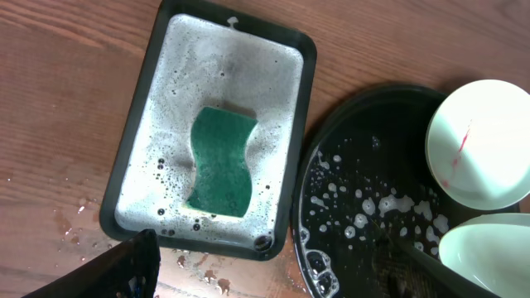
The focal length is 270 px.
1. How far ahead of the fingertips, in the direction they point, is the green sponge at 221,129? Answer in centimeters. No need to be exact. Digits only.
20
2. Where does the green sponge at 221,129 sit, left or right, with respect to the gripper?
left
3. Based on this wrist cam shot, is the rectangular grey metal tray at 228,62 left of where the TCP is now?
Yes
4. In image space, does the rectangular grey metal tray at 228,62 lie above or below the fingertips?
Above
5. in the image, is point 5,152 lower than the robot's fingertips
No
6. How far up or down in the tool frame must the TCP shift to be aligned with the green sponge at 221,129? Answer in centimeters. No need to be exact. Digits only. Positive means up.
-4
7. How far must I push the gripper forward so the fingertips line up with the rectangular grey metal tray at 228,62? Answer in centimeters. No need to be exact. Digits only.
27
